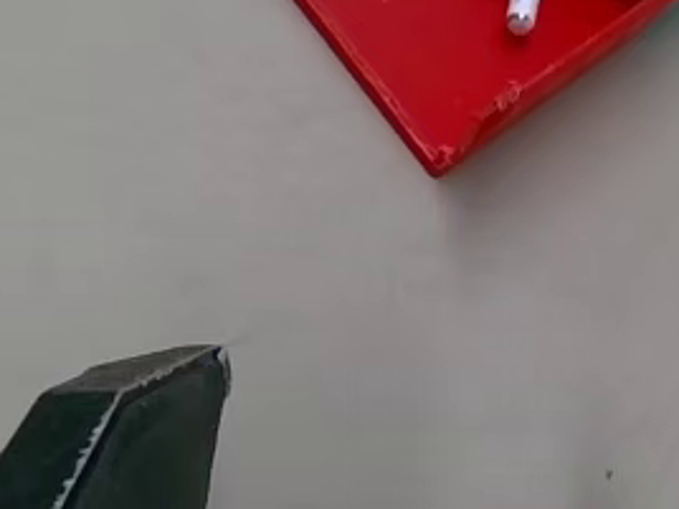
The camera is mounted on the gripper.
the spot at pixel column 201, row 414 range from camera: 9.8cm
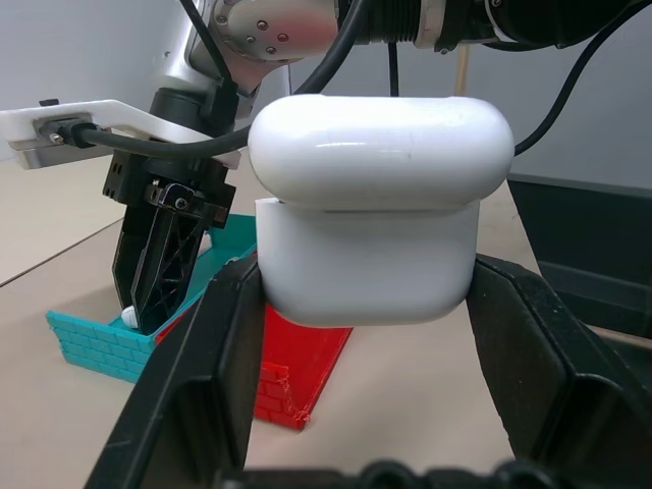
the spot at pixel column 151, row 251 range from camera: 20.8cm
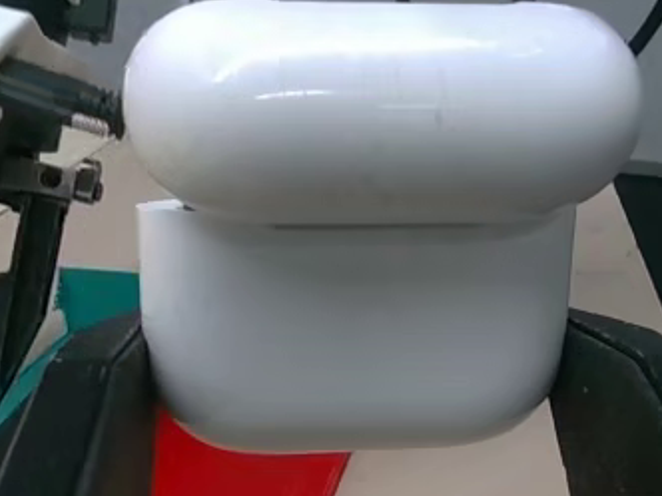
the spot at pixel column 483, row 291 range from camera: 8.6cm
